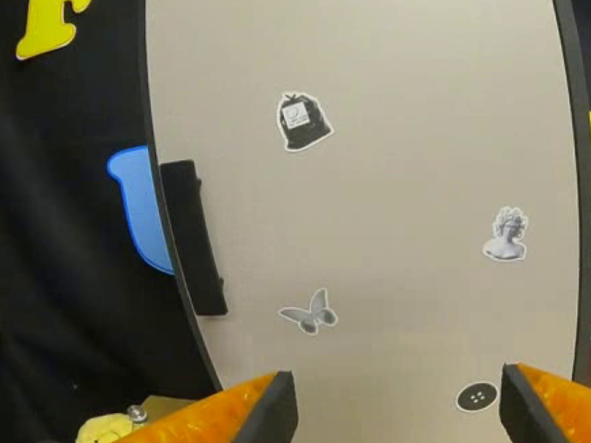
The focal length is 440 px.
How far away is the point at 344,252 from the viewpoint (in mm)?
344

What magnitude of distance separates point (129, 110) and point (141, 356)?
0.654m

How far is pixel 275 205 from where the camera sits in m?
0.347

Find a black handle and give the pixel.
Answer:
(192, 237)

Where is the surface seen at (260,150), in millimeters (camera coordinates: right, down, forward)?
(-28, -62, 340)

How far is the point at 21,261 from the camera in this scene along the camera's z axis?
984mm

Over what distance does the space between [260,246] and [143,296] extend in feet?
2.388

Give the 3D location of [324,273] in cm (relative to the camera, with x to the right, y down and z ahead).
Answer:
(2.2, 4.8, 35.1)

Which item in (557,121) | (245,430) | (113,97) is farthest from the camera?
(113,97)

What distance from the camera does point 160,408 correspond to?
881 mm

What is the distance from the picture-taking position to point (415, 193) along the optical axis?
1.059 feet

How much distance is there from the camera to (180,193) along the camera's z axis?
355 mm

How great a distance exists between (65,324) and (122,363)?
0.611ft

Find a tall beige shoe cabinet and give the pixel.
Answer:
(370, 156)

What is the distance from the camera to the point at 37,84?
91.6 cm

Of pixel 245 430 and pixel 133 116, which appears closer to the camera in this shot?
pixel 245 430

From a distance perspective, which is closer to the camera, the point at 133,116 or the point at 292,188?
the point at 292,188

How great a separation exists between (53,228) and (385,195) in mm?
916

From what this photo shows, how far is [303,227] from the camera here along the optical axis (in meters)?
0.346
